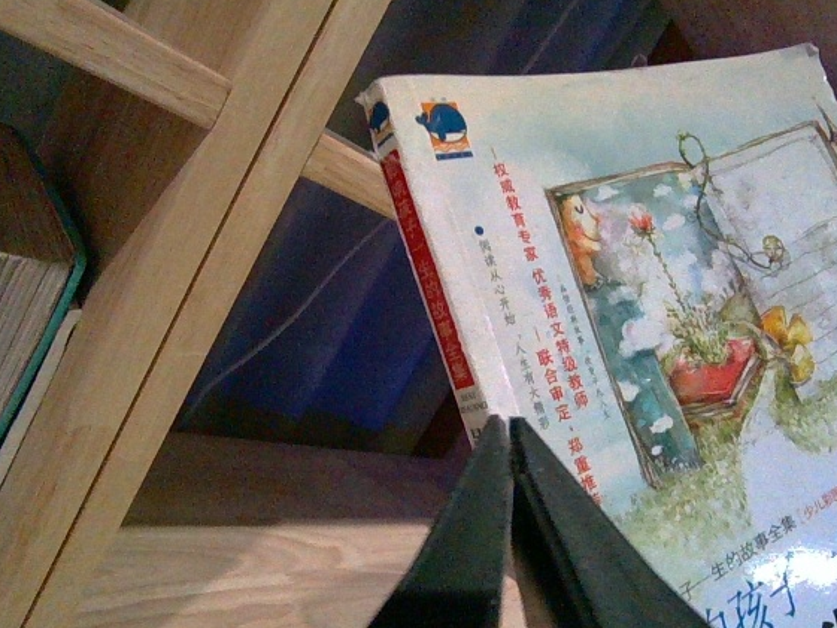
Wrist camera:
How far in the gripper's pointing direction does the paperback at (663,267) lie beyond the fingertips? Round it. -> 0.05 meters.
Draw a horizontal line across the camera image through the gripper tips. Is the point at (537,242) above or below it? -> Above.
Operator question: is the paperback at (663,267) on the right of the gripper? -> Yes.
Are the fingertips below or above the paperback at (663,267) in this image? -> Below.
